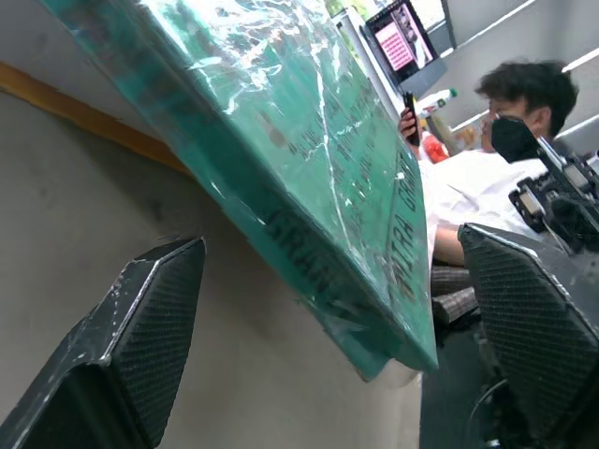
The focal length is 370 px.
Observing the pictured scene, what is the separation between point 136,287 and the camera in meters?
0.069

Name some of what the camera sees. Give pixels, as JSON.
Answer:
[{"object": "seated person", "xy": [487, 187]}]

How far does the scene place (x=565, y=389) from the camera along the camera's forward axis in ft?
0.206

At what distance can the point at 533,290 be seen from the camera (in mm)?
71

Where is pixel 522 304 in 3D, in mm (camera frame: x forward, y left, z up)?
(75, -46, -16)

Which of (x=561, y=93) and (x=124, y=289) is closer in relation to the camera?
(x=124, y=289)

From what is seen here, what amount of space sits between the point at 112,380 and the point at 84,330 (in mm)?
10

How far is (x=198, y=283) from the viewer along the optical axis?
9.7cm

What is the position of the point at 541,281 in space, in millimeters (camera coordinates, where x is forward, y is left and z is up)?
(69, -46, -11)

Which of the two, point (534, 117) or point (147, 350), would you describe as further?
point (534, 117)

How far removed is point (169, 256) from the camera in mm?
80

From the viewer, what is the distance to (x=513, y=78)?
904 millimetres

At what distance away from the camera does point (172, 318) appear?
0.079 meters

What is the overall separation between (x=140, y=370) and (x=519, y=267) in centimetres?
7.7

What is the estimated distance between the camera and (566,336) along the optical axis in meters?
0.063

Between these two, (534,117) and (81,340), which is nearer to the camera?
(81,340)

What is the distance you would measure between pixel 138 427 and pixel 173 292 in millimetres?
26
